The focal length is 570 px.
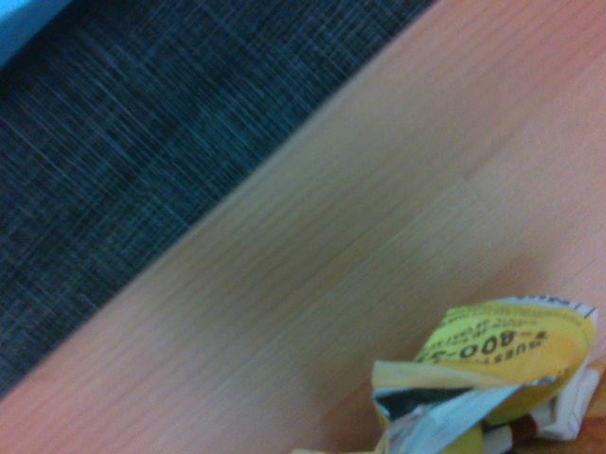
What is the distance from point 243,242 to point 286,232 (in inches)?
0.48

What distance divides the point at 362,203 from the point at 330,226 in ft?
0.04

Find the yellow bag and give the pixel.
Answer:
[502, 350]

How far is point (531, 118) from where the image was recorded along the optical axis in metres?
0.16

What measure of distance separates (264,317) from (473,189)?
2.67 inches

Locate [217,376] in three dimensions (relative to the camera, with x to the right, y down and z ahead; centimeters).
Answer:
(-2.4, 4.4, 16.1)

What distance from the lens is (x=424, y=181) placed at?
6.22 inches

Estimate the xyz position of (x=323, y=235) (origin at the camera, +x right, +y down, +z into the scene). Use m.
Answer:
(0.005, 0.004, 0.158)

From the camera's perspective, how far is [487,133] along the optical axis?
15.8 centimetres

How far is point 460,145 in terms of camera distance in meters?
0.16

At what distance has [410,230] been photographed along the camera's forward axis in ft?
0.52

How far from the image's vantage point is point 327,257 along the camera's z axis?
15.9 centimetres

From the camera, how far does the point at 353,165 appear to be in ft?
0.52

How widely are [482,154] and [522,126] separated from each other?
0.01 m

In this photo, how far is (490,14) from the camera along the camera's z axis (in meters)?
0.16
